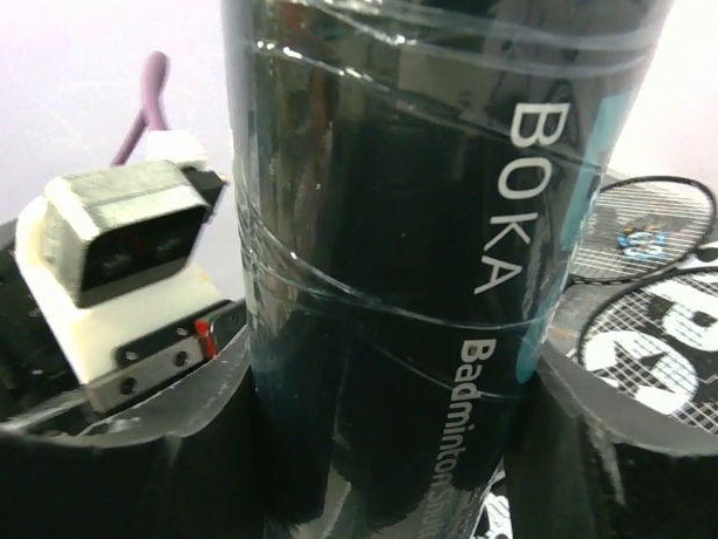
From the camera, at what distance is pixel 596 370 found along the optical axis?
0.46 metres

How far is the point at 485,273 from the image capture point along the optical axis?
0.07 m

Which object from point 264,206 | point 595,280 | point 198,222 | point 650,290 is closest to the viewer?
point 264,206

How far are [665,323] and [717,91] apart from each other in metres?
0.30

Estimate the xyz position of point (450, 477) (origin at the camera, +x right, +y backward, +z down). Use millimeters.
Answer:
(18, -95, 40)

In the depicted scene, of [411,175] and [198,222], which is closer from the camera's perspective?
[411,175]

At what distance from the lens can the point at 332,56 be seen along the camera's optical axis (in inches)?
2.38

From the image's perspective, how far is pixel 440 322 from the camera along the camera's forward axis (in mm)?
76

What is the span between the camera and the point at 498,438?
62 millimetres

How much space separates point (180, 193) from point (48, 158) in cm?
50.1

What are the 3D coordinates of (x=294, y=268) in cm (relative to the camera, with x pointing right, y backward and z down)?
(-1.0, -7.7, 0.0)

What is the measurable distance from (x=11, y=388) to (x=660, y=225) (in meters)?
0.64

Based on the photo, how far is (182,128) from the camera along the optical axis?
23.78 inches

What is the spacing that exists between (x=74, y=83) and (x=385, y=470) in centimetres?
59.4

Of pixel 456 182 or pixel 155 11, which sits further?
pixel 155 11

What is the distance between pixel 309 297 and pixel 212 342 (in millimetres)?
124

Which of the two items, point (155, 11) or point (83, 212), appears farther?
point (155, 11)

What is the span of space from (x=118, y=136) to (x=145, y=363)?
485 mm

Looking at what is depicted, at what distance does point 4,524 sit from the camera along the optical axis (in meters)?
0.03

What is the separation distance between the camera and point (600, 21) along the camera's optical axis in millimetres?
59

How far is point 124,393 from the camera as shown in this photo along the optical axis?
17.6 cm

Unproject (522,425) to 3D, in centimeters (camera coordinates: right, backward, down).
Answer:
(2.3, -7.0, 2.2)

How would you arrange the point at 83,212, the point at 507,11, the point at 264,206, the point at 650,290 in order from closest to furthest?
the point at 507,11 < the point at 264,206 < the point at 83,212 < the point at 650,290
